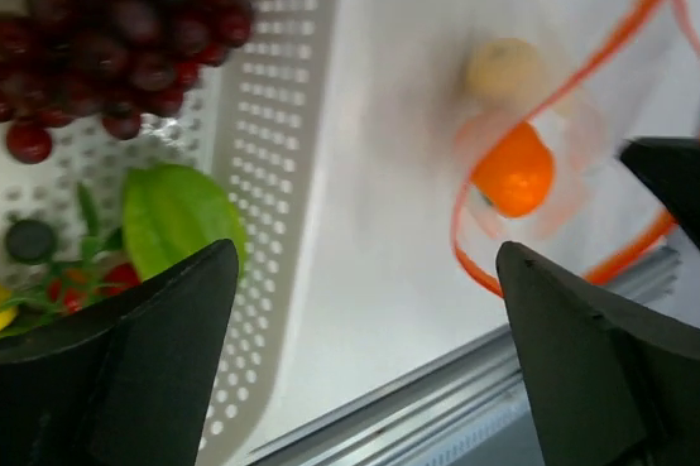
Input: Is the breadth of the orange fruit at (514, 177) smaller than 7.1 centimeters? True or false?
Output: true
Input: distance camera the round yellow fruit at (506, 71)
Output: From the lens, the round yellow fruit at (506, 71) is about 37.4 centimeters away.
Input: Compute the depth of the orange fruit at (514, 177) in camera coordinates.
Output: From the lens, the orange fruit at (514, 177) is about 35.0 centimeters away.
